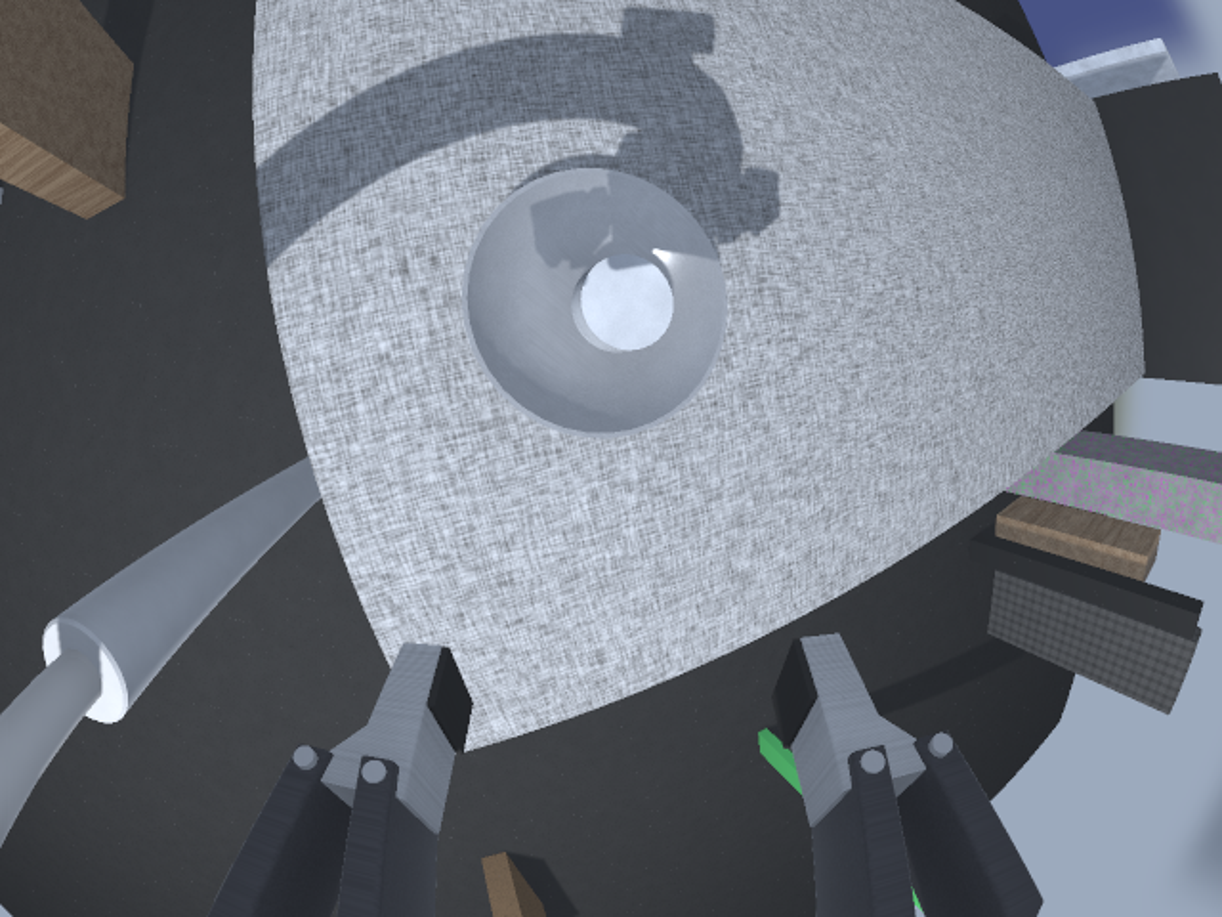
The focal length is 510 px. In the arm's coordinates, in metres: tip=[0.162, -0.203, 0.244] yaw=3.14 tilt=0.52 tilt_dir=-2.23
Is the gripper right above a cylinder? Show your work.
Cylinder: pixel (623, 304)
Where the gripper would land: (502, 487)
Gap right in the image ≈ 0.072 m
Gap up in the image ≈ 0.107 m
Image right, in the arm's axes = (cos(yaw), sin(yaw)) = (cos(3.14), sin(3.14)) = (-1.000, 0.002)
Image up, in the arm's axes = (-sin(yaw), cos(yaw)) = (-0.002, -1.000)
Move = gap right × image right + gap up × image up = 0.072 × (-1.000, 0.002) + 0.107 × (-0.002, -1.000) = (-0.072, -0.107) m
Target = tip + move = (0.162, -0.203) + (-0.072, -0.107) = (0.090, -0.310) m
Length of the move = √((-0.072)² + (-0.107)²) = 0.129 m
Lined up (within 0.02 m)? 0.129 ≥ 0.02, so no
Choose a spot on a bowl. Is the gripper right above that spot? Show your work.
Bowl: pixel (543, 279)
Where the gripper would land: (502, 487)
Gap right in the image ≈ 0.029 m
Gap up in the image ≈ 0.125 m
Image right, in the arm's axes = (cos(yaw), sin(yaw)) = (cos(3.14), sin(3.14)) = (-1.000, 0.002)
Image up, in the arm's axes = (-sin(yaw), cos(yaw)) = (-0.002, -1.000)
Move = gap right × image right + gap up × image up = 0.029 × (-1.000, 0.002) + 0.125 × (-0.002, -1.000) = (-0.029, -0.125) m
Target = tip + move = (0.162, -0.203) + (-0.029, -0.125) = (0.133, -0.328) m
Length of the move = √((-0.029)² + (-0.125)²) = 0.128 m
Lined up (within 0.02 m)? 0.128 ≥ 0.02, so no
